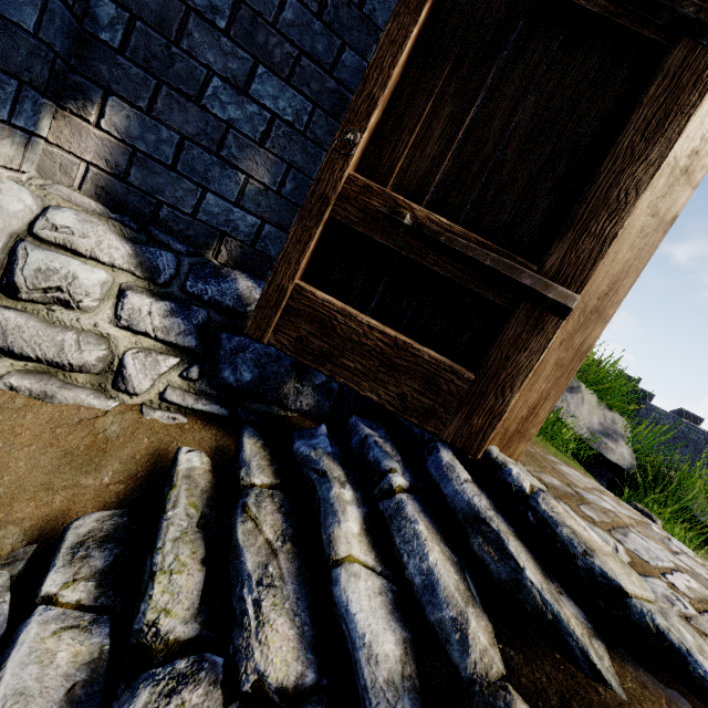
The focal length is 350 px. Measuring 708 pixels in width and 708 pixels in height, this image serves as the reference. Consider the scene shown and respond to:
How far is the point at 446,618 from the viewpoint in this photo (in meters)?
1.21

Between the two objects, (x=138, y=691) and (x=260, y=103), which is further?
(x=260, y=103)

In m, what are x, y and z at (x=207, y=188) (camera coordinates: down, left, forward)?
(-0.98, 0.87, 2.11)

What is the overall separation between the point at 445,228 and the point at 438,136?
44 cm

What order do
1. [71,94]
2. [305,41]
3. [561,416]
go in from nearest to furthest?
1. [71,94]
2. [305,41]
3. [561,416]

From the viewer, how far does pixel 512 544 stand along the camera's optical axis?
150 centimetres

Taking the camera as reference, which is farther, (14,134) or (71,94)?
(71,94)

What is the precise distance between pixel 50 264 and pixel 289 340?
1.12 metres

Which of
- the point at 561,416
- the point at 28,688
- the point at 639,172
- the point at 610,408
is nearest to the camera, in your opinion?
the point at 28,688

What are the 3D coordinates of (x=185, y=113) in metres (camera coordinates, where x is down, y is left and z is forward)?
(-1.33, 0.93, 1.95)

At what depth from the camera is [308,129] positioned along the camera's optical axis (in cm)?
218

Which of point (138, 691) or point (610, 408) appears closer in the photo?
point (138, 691)

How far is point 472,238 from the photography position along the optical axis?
1628 millimetres

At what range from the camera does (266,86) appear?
203cm

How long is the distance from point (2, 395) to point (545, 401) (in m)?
2.72

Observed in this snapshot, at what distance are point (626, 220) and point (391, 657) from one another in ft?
6.27

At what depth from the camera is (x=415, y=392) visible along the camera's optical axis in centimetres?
174

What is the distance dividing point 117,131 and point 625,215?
8.28 feet

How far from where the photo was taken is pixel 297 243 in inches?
67.4

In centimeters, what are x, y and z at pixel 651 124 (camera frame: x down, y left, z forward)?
(-96, -124, 148)

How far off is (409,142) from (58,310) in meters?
1.82

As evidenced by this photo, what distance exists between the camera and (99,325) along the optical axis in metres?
1.70

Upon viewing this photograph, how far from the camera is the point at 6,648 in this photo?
3.31 feet
